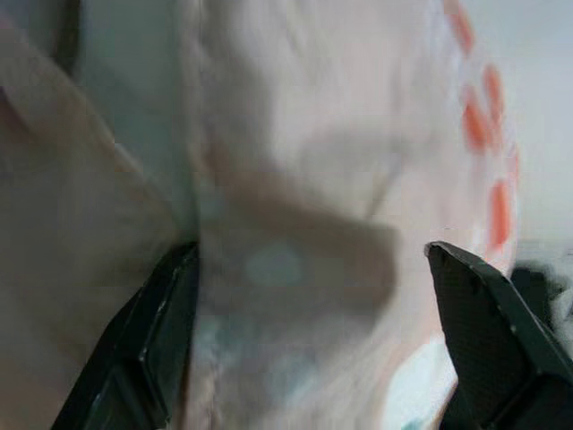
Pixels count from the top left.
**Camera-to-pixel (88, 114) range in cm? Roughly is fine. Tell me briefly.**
Maybe 9 centimetres.

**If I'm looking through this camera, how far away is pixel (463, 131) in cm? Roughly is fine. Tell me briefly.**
Around 18 centimetres.

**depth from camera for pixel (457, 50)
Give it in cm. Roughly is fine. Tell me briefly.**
It's 18 centimetres away.

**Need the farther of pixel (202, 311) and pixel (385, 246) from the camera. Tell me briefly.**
Pixel (385, 246), by depth.

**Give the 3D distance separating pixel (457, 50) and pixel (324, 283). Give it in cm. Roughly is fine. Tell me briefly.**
About 15 centimetres.

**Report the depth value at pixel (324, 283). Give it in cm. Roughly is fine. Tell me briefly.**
11 centimetres.

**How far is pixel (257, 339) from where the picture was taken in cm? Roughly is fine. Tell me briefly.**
Somewhere near 10 centimetres.

